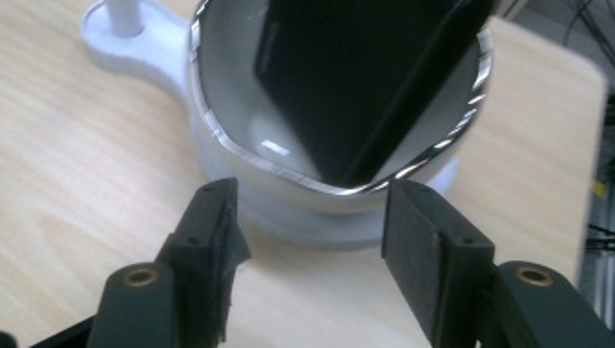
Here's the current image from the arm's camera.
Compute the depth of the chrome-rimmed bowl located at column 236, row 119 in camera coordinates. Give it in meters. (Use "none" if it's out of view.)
0.215 m.
